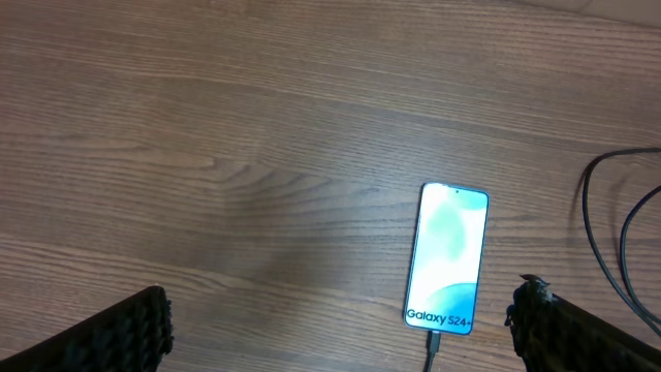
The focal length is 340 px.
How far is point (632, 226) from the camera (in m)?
0.386
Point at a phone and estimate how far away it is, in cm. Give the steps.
Pixel: (441, 295)
Opposite edges: (436, 330), (457, 187)
Size in the image = √((457 - 436)² + (330 - 187)²) = 145 px
Real size ≈ 15.6 cm
Distance = focal length · real size / size in the image = 340 · 15.6 / 145 = 36.6 cm
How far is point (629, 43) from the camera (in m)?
0.406
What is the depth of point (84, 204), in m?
0.364
